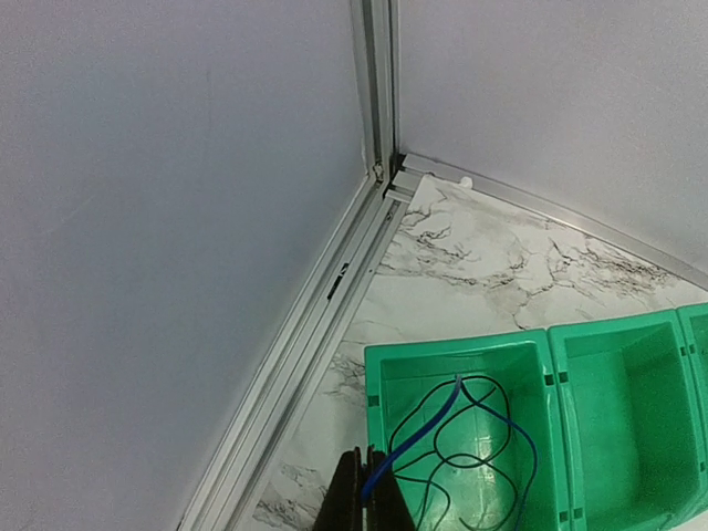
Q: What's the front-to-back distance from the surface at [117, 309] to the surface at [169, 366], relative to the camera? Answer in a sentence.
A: The depth offset of the surface at [169, 366] relative to the surface at [117, 309] is 53 millimeters.
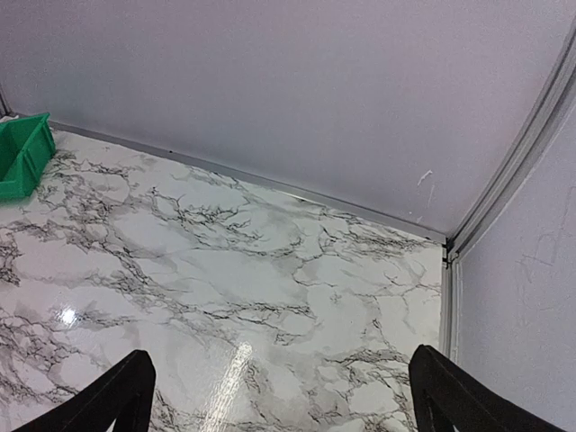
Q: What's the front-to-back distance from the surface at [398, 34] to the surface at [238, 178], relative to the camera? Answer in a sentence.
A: The depth offset of the surface at [238, 178] relative to the surface at [398, 34] is 202 millimeters.
